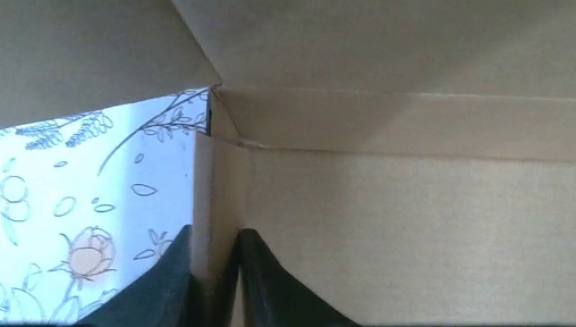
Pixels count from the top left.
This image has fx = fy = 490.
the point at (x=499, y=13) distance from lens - 9cm
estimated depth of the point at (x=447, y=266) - 16cm
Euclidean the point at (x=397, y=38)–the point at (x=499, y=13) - 2cm
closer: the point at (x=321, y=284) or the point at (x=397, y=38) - The point at (x=397, y=38)
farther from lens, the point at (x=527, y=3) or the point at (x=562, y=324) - The point at (x=562, y=324)
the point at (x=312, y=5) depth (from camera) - 9cm
